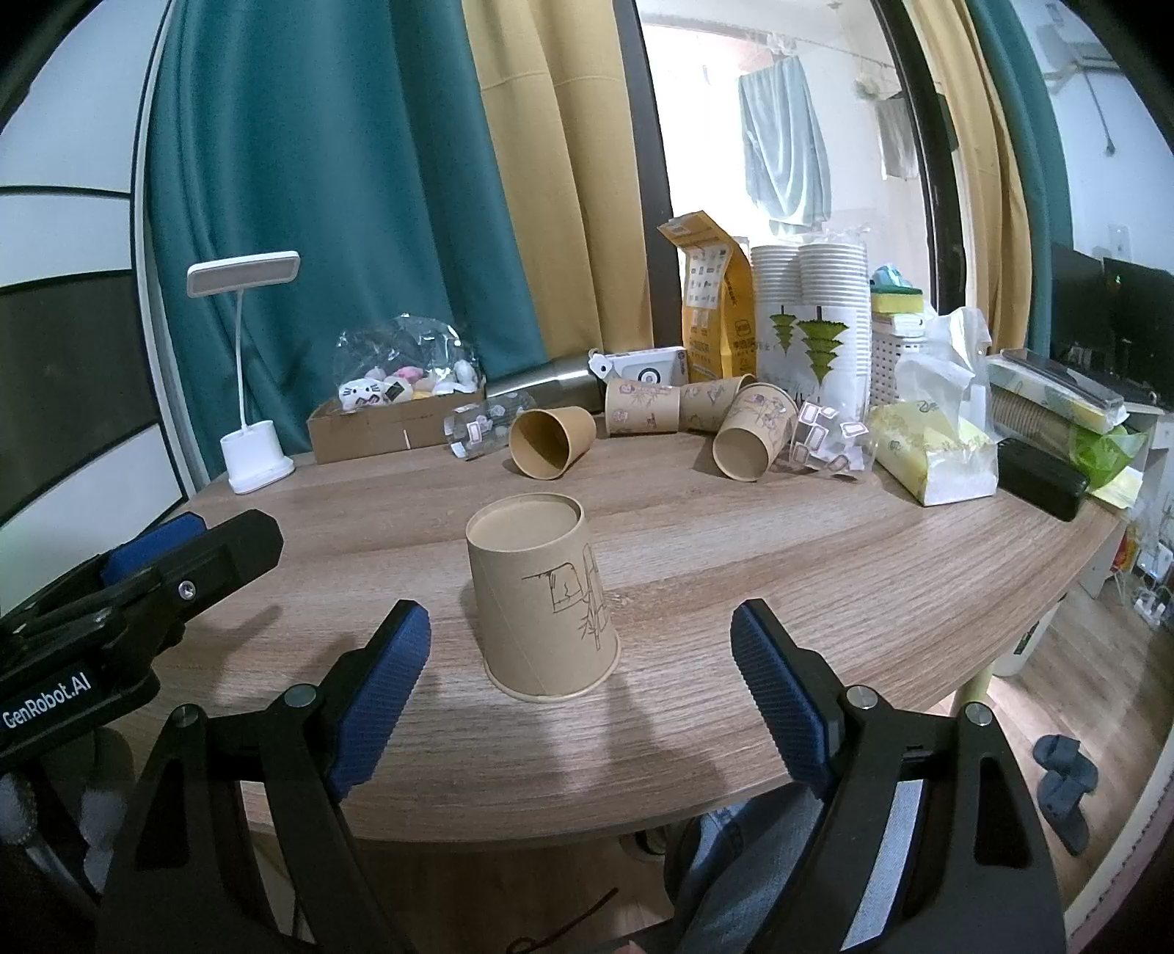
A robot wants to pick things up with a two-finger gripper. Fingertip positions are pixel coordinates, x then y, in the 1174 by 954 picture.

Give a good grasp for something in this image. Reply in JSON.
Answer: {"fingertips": [[453, 596], [616, 564]]}

